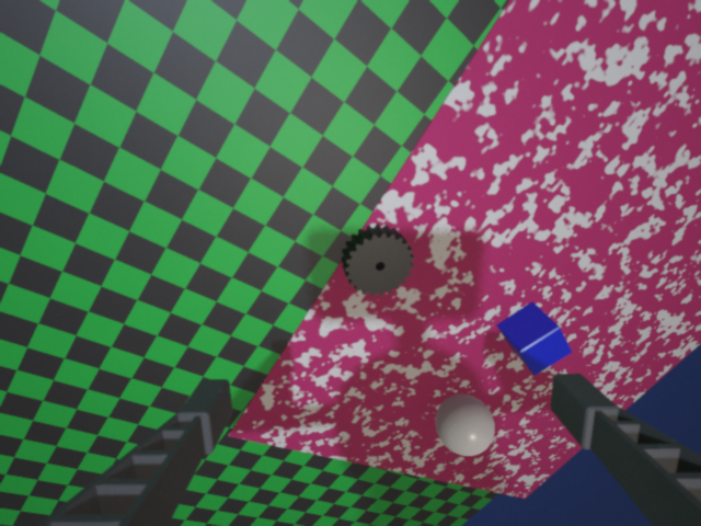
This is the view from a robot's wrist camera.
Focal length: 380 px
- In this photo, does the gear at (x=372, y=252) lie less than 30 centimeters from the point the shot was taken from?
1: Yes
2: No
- 1
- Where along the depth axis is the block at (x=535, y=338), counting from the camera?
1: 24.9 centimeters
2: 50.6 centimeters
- 1
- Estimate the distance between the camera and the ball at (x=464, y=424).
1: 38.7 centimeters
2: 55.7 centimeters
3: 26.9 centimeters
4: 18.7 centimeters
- 3
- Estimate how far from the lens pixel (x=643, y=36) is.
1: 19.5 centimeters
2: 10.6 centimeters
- 1
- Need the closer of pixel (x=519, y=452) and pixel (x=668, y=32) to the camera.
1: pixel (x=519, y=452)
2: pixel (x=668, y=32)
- 2
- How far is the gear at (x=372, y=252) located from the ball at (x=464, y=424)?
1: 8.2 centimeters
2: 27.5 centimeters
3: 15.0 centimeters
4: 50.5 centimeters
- 3
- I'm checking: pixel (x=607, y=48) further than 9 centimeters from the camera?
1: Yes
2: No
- 1
